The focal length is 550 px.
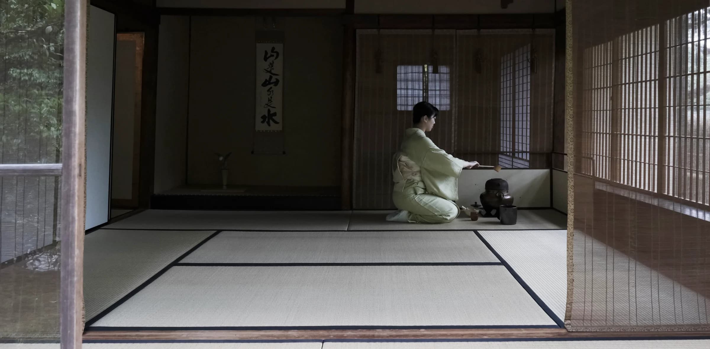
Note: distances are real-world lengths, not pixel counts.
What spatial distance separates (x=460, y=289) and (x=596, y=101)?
117cm

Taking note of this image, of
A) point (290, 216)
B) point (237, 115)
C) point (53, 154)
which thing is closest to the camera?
point (53, 154)

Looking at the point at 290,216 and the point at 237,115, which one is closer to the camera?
the point at 290,216

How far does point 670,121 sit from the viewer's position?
2.24 metres

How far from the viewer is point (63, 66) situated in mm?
1866

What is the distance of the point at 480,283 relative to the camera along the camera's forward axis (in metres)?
2.95

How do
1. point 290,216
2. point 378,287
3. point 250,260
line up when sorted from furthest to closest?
point 290,216, point 250,260, point 378,287

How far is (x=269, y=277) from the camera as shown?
310cm

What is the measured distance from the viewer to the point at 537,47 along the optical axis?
227 inches

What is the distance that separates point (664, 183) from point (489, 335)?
37.2 inches

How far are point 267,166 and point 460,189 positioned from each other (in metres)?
2.67

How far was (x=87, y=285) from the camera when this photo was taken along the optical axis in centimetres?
294

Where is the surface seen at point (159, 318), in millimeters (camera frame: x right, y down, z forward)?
(-860, 630, 2416)

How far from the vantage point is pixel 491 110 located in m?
5.82

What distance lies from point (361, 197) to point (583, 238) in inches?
147

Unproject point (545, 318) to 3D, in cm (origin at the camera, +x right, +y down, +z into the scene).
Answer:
(83, 63, 240)

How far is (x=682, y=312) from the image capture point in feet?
7.54

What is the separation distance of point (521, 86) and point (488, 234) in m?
2.07

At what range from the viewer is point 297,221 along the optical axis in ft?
16.7

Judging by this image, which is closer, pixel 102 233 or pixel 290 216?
pixel 102 233

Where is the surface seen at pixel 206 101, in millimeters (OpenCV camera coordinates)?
(-1942, -947, 7176)

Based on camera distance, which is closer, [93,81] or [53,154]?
[53,154]

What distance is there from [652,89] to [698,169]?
377 millimetres
